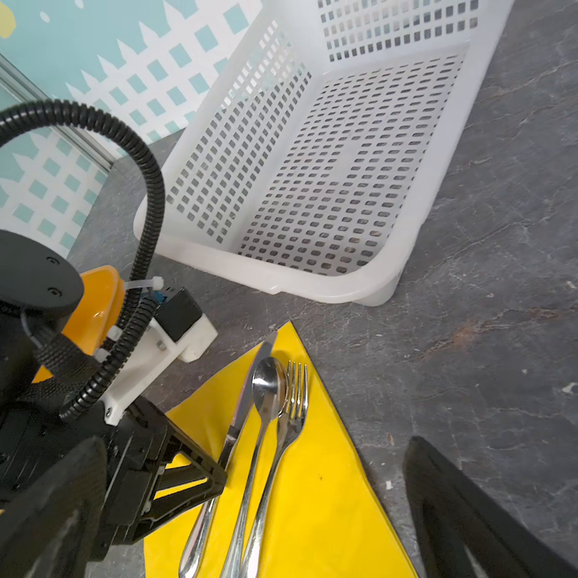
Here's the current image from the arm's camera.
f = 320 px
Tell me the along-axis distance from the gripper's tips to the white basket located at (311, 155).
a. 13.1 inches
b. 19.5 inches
a
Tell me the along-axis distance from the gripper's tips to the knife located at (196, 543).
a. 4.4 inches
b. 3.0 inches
b
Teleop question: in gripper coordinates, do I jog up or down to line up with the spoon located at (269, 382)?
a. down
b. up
a
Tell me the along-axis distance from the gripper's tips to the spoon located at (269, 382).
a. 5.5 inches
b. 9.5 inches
a
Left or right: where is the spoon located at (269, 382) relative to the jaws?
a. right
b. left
a
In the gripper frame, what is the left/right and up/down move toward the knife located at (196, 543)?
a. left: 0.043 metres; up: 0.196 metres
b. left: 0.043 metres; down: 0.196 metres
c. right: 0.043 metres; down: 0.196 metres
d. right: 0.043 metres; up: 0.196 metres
b
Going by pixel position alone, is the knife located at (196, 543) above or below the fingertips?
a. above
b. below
b
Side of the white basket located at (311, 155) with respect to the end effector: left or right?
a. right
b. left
a
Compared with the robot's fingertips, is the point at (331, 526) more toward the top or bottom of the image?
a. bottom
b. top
a
